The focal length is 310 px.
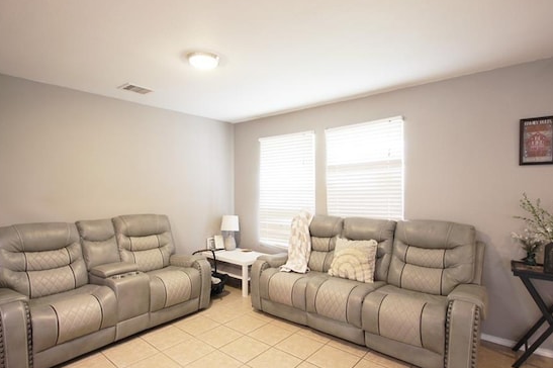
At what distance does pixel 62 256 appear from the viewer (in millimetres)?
3001

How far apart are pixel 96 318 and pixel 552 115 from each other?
427 centimetres

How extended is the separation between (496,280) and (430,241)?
67 centimetres

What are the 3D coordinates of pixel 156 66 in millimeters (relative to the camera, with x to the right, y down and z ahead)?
(-1105, -1078, 2813)

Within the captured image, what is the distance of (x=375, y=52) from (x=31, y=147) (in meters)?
3.46

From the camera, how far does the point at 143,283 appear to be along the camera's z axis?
9.85 feet

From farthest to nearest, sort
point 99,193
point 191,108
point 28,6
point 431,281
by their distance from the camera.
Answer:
point 191,108 → point 99,193 → point 431,281 → point 28,6

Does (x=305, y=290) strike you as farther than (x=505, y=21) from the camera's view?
Yes

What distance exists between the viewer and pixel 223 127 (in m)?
5.14

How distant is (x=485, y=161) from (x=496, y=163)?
9 cm

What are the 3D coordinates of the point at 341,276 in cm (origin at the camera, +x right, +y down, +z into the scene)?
(68, 97, 325)

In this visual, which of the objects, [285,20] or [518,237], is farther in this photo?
[518,237]

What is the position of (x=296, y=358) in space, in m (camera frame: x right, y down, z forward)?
(0.17, 1.51, 2.66)

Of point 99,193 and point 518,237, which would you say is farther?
point 99,193

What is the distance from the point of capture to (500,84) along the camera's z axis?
293 cm

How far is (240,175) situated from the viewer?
519 centimetres

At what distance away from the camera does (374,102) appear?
3705mm

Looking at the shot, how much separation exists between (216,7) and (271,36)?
0.51 m

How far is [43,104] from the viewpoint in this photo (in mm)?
3213

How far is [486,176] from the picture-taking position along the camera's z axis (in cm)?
299

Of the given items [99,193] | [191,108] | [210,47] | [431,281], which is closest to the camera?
[210,47]

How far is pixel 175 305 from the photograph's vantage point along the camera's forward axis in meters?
3.32

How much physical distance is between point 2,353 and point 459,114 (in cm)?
434
